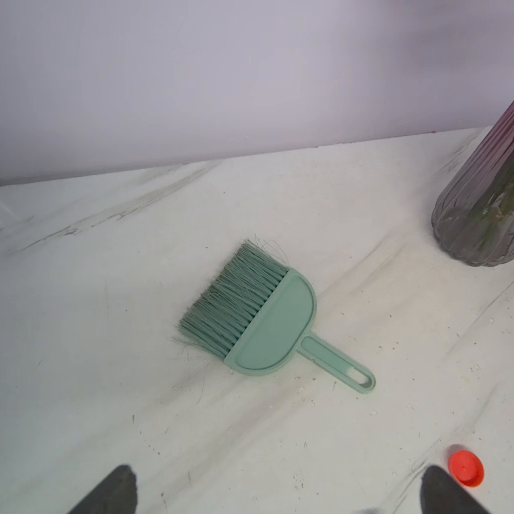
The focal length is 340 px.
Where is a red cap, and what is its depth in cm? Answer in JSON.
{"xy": [465, 462], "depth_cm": 28.9}
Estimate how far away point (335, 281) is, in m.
0.373
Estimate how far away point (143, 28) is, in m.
0.349
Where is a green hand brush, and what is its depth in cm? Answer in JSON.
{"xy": [249, 320], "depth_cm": 34.4}
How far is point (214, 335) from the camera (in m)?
0.336
